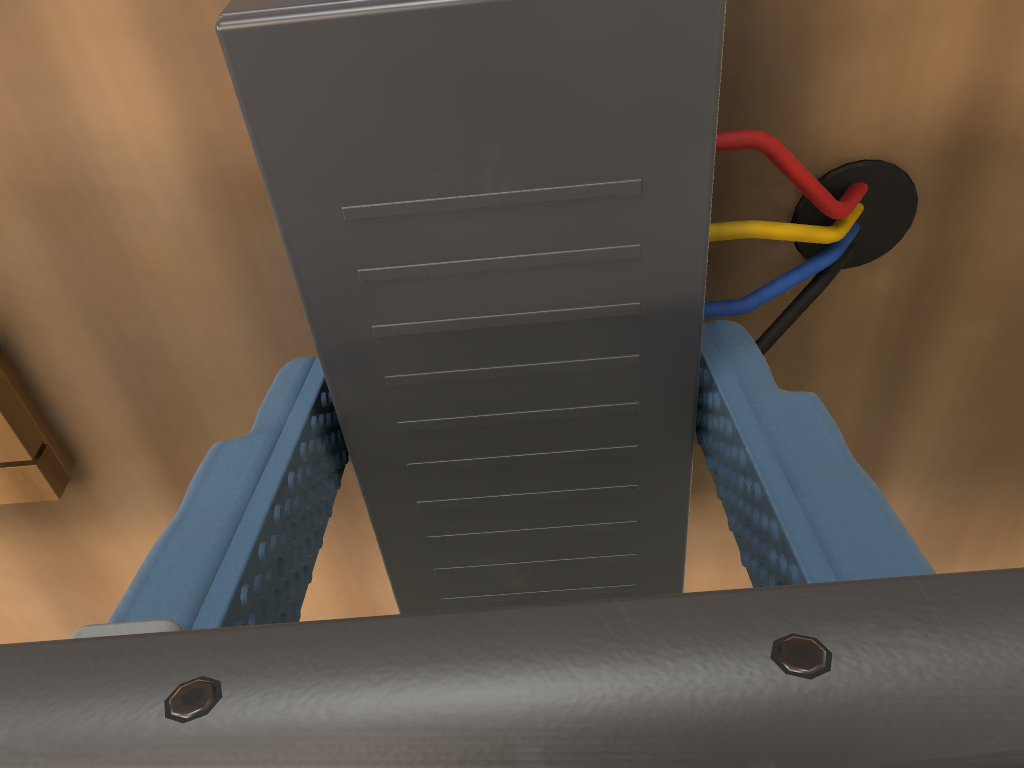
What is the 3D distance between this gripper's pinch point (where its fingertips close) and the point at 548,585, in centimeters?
4.2

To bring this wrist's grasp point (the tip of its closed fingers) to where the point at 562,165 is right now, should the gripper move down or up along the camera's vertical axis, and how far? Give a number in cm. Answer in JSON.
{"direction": "up", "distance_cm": 2.9}

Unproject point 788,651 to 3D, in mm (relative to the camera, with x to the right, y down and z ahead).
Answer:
(22, 22, 69)

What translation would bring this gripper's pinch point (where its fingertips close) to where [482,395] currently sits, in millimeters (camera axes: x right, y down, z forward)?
(-5, 2, -28)

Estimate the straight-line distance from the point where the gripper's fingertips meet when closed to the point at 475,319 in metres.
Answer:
0.040

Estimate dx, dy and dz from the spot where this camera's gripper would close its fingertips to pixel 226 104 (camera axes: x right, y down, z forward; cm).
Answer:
(-5.9, -5.8, 0.9)

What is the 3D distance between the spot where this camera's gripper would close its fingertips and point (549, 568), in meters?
0.037

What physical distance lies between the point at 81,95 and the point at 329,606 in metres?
0.182

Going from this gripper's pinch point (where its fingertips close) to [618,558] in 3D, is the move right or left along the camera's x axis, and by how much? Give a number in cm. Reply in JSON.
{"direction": "right", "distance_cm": 2.0}

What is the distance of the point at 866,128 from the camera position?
18.0cm

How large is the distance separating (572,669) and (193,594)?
0.054m

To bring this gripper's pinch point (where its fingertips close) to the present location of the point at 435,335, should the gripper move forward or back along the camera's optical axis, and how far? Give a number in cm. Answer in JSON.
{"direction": "back", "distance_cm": 3.6}

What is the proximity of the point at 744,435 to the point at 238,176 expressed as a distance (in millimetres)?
124

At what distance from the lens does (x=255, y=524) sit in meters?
0.114

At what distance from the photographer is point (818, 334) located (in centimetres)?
21.6

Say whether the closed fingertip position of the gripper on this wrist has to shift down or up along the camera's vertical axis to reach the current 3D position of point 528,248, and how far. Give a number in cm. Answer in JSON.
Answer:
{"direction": "up", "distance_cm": 1.9}

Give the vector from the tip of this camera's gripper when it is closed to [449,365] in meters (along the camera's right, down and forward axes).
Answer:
(-0.010, -0.003, -0.032)

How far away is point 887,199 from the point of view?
18.9 centimetres

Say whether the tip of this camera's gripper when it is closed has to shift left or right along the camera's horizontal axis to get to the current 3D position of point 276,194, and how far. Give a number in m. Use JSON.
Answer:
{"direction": "left", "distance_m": 0.032}

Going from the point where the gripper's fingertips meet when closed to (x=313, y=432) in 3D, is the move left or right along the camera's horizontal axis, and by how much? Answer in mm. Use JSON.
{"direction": "left", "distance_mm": 34}
